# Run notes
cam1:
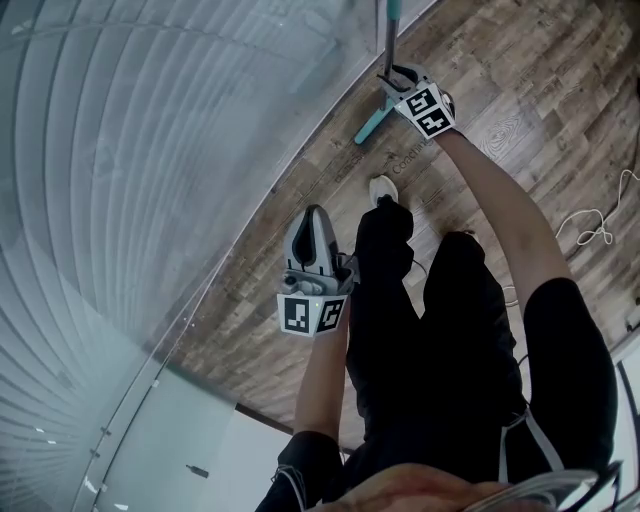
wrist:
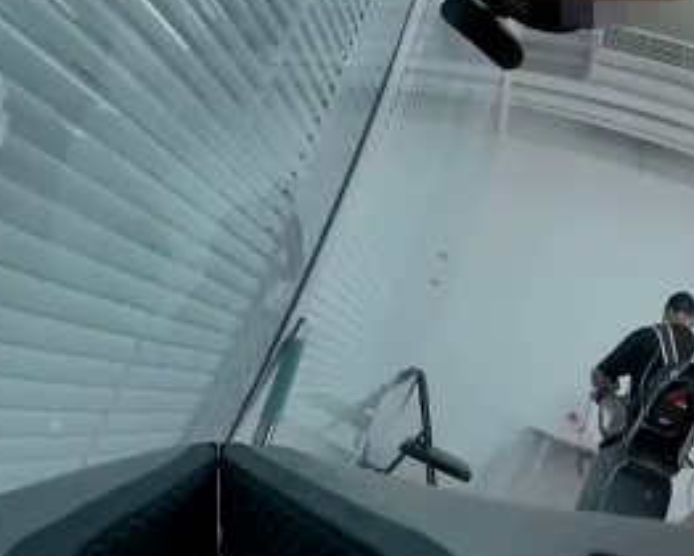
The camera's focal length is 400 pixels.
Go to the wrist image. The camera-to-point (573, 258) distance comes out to 2504 mm.
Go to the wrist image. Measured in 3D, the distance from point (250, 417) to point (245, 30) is 372 mm.
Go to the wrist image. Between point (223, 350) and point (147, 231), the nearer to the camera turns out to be point (147, 231).
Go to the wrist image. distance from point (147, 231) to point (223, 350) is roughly 163 mm
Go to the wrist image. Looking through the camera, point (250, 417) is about 419 mm away.
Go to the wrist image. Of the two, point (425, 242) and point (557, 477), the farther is point (557, 477).
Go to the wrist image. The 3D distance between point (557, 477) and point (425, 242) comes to 1999 mm.
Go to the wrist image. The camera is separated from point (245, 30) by 234 mm.
